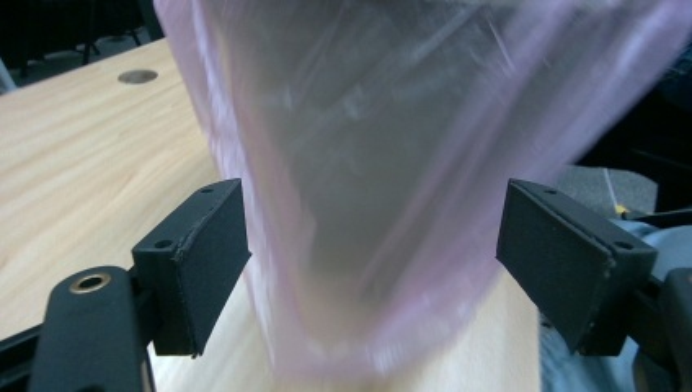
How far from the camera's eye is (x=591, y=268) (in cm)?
6.8

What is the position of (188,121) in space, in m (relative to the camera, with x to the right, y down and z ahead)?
(-0.179, -0.085, 0.402)

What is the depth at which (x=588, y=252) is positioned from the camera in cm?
6.9

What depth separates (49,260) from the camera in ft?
0.81

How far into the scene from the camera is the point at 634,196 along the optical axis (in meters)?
1.38

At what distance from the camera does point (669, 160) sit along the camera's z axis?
17.16 inches

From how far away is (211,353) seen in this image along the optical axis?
0.684 ft

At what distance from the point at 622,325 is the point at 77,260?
30.4 centimetres

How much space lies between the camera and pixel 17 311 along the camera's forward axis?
0.22 m

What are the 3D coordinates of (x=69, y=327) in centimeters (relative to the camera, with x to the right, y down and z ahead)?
(-4.1, 2.0, 5.2)

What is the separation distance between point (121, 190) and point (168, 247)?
0.29m

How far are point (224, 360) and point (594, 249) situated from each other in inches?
7.95

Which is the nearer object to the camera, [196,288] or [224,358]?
[196,288]

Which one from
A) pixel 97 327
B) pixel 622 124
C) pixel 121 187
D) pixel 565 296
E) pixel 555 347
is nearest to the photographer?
pixel 97 327

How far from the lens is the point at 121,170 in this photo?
327 millimetres

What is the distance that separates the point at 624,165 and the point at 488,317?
391 millimetres

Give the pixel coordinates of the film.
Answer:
[359, 203]

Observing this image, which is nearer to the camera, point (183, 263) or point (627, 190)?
point (183, 263)
